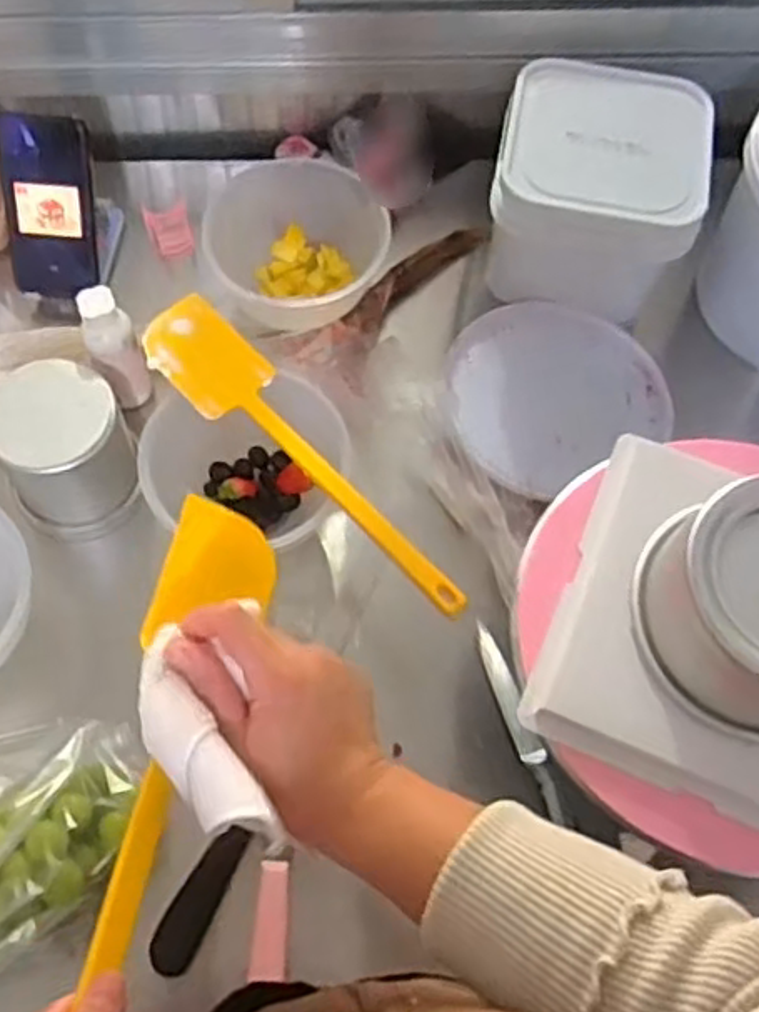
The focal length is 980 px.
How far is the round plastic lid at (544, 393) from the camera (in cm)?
84.6
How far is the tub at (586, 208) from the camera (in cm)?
85.8
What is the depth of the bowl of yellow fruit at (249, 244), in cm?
87.6
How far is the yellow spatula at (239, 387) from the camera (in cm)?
72.5
